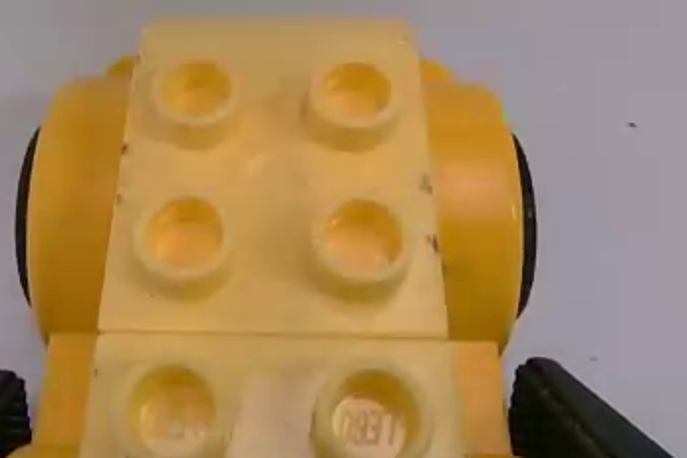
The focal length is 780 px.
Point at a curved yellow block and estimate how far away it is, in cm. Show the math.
Location: (471, 141)
Endpoints: (466, 84), (493, 339)
Span in pixels = sqrt((493 - 466)**2 + (339 - 84)**2) = 256 px
Physical span ~ 3.1 cm
Distance = focal length * physical span / span in pixels = 780 * 3.1 / 256 = 9.4 cm
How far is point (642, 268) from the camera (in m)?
0.117
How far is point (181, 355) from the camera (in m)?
0.068
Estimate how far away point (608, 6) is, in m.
0.144
